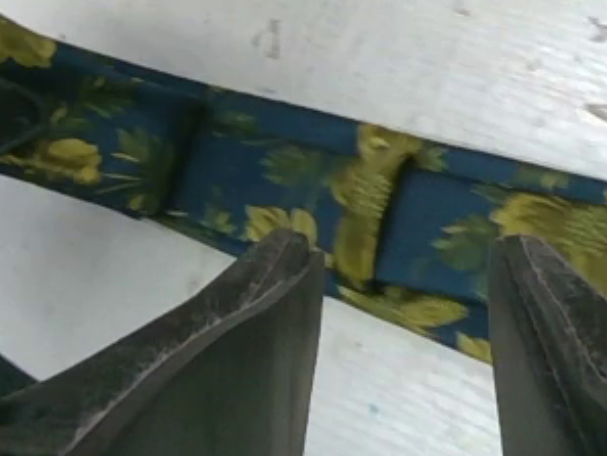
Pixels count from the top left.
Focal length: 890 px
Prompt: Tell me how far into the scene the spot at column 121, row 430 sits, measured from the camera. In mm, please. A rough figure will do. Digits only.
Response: 69

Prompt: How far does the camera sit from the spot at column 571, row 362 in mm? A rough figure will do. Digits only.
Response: 87

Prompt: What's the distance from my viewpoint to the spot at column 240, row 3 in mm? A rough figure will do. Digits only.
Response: 316

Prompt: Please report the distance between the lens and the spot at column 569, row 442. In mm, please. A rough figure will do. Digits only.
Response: 82

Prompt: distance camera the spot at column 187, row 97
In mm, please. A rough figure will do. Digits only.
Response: 306

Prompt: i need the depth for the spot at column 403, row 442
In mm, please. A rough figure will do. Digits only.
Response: 263

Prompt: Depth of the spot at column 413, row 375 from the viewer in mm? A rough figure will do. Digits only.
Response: 263

